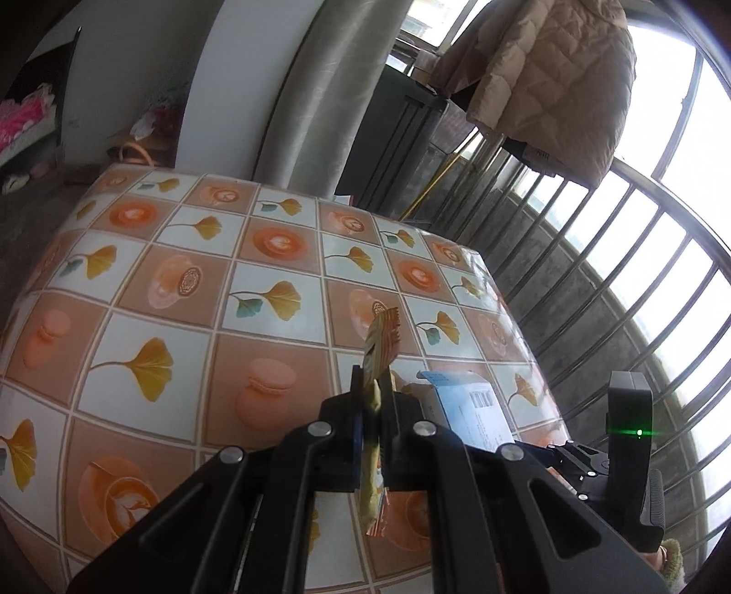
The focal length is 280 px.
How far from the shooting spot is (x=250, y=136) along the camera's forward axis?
65.9cm

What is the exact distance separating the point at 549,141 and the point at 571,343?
28.34 inches

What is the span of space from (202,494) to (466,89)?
3.613 feet

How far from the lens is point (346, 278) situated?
31.6 cm

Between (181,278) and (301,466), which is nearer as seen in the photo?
(301,466)

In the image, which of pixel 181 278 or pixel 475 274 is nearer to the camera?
pixel 181 278

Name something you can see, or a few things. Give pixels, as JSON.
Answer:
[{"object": "single beige quilted jacket", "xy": [548, 73]}]

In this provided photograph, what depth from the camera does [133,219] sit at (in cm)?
22.6

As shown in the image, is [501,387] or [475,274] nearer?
[501,387]

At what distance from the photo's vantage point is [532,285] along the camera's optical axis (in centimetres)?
104.1

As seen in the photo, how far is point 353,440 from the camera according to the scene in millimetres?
77

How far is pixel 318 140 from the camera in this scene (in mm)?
707

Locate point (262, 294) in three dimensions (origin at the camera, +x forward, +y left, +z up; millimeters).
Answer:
(245, 94, 11)

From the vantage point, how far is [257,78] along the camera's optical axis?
1.766 feet

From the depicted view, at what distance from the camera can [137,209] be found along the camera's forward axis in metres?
0.239

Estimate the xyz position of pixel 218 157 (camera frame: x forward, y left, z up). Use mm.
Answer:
(682, 447, 453)

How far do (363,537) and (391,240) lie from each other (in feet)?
1.271

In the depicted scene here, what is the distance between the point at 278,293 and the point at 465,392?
190 mm
